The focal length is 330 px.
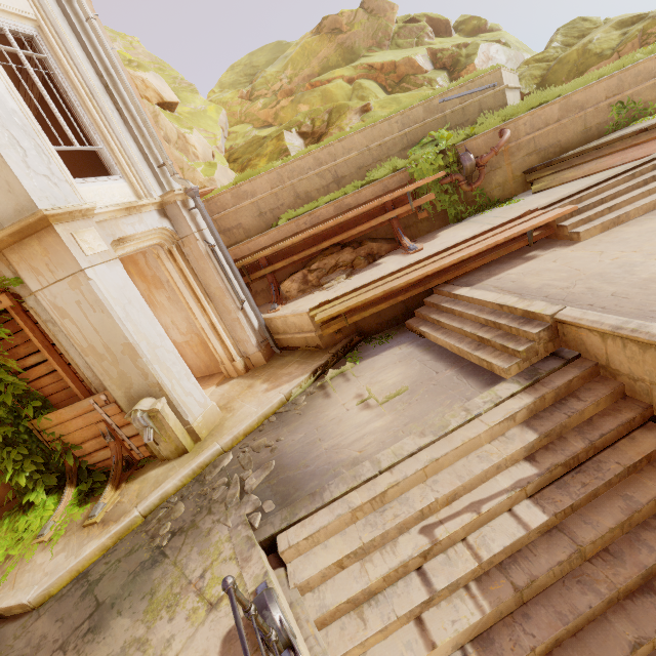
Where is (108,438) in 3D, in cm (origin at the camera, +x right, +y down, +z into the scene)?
(-418, 209, 623)

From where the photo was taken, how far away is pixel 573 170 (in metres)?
8.45

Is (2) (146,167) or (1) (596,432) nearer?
(1) (596,432)

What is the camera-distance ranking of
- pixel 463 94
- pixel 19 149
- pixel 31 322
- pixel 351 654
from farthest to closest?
pixel 463 94, pixel 31 322, pixel 19 149, pixel 351 654

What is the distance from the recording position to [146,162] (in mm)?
7094

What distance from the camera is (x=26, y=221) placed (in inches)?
189

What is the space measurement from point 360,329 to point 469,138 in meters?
6.15

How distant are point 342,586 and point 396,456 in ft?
5.00

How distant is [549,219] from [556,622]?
21.2 feet

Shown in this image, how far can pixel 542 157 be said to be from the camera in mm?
9156

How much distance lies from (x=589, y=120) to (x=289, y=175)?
8.39 metres

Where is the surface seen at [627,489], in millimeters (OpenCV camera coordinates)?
(3271, 1761, 3578)

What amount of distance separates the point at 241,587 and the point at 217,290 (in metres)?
6.04

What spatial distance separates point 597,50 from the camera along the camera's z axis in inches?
470

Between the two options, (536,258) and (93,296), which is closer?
(93,296)

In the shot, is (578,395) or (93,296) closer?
(578,395)

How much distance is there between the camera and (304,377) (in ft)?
22.7

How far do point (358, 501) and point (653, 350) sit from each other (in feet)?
12.3

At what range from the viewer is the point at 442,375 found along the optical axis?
5430 mm

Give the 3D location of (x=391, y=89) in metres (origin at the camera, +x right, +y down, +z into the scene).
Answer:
(3.16, -11.93, 16.42)

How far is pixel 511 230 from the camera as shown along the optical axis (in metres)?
6.90

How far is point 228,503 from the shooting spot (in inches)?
185

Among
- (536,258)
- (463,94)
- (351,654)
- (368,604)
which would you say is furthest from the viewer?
(463,94)
